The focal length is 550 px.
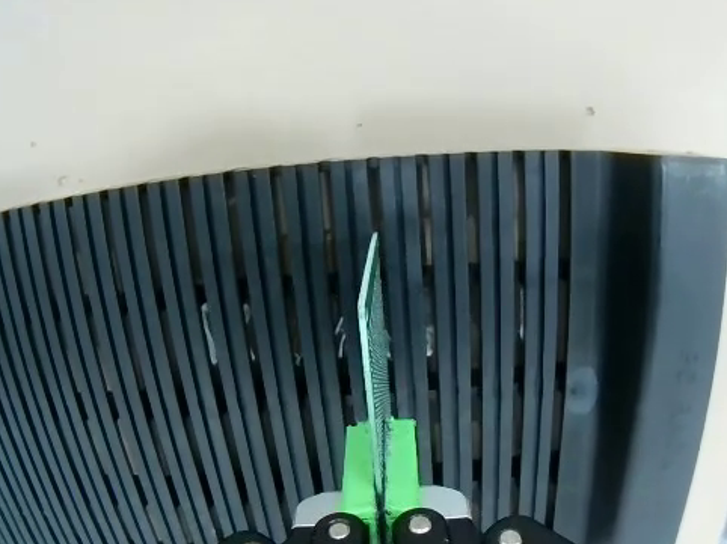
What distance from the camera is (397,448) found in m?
0.129

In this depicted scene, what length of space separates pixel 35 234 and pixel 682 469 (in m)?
0.260

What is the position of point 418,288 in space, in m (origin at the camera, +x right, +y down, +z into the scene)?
(0.018, 0.005, 0.182)

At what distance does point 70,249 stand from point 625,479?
0.223 metres

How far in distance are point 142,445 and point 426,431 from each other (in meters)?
0.113

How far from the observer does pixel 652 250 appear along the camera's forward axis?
0.512 feet

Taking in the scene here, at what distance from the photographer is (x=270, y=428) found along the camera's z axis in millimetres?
200

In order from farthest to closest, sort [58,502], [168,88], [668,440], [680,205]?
[58,502] > [168,88] > [668,440] > [680,205]

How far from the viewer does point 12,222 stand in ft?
0.597

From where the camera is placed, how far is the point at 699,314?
15.8cm

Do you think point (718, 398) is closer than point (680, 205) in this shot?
No

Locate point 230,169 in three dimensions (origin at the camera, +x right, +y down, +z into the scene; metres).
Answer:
(-0.049, -0.038, 0.197)

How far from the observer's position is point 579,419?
0.189 m

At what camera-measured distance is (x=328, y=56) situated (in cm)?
18.7

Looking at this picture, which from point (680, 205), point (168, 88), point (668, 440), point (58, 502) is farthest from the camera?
point (58, 502)

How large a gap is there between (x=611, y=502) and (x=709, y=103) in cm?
16.6

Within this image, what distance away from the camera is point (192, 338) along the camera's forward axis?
190 millimetres

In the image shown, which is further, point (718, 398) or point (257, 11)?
point (718, 398)

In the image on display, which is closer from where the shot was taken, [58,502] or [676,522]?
[676,522]

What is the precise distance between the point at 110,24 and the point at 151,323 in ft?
0.384

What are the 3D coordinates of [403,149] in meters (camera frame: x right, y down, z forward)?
(0.014, -0.044, 0.194)

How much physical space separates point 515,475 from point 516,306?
2.80 inches

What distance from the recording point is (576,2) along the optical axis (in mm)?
179
